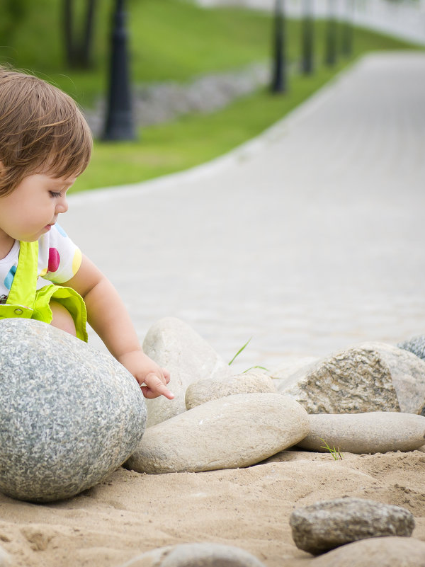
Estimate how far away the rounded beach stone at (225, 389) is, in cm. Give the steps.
Edge pixels: (185, 397), (273, 380)
Actual span ~ 35.9 cm
Apparent span = sqrt((273 - 185)**2 + (397 - 380)**2) = 90 px
Focal length ~ 830 px
Distance from the camera = focal length * actual span / apparent span = 830 * 35.9 / 90 = 331.1 cm
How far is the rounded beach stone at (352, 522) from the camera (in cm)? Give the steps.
Edge pixels: (292, 537), (412, 514)
Actual span ~ 31.5 cm
Apparent span = sqrt((412 - 292)**2 + (537 - 514)**2) = 122 px
Distance from the camera = focal length * actual span / apparent span = 830 * 31.5 / 122 = 214.3 cm
